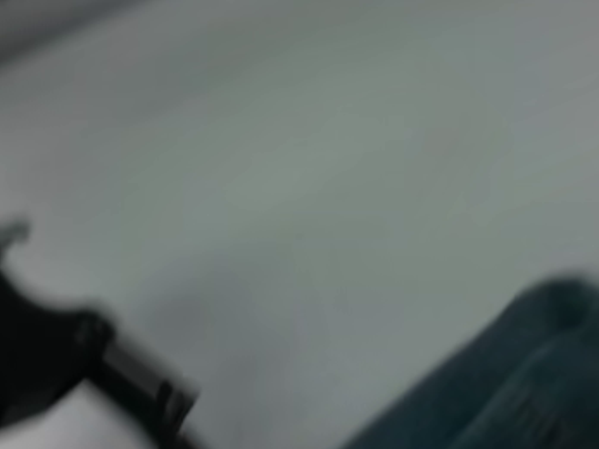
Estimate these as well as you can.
1. Distance, pixel x=171, y=360 to pixel x=542, y=164 (millimeters)?
219
2. Q: distance between pixel x=220, y=30 and pixel x=411, y=180 (millimeters)?
256
3. Estimate how far from the lens pixel x=171, y=360 is. Give it in millimeters.
532
4. Range to pixel x=575, y=342 (millimeters)?
420
5. Which one is deeper in the image, pixel x=83, y=16 or pixel x=411, y=180?
pixel x=83, y=16
